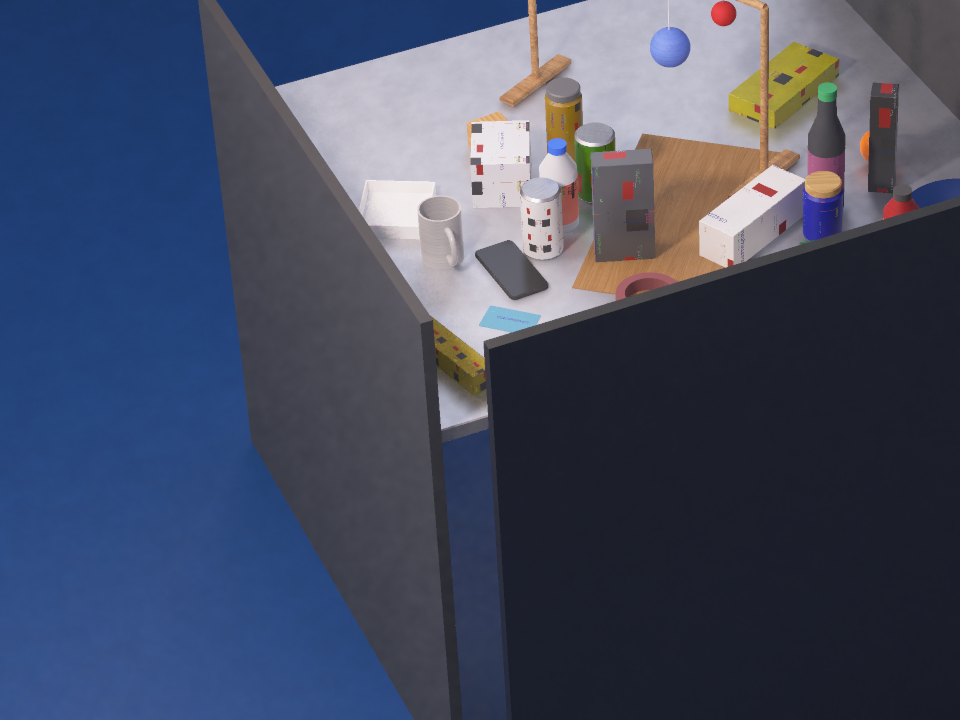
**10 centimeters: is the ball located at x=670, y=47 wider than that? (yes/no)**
no

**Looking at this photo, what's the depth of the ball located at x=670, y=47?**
around 558 centimeters

